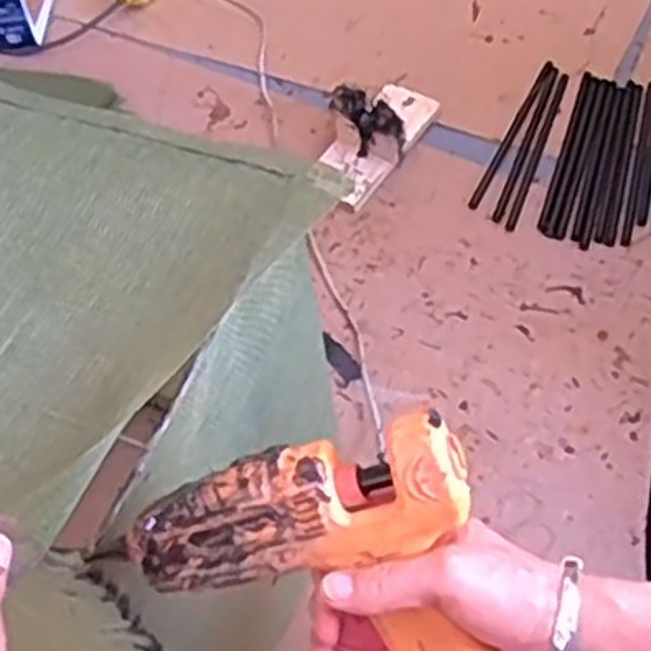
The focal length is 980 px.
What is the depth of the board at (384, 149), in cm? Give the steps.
Edge pixels: (430, 97), (342, 204)
True span ~ 16.6 cm
Span in the image = sqrt((430 - 342)**2 + (204 - 97)**2) = 139 px
Distance = focal length * true span / span in the image = 980 * 16.6 / 139 = 117.0 cm
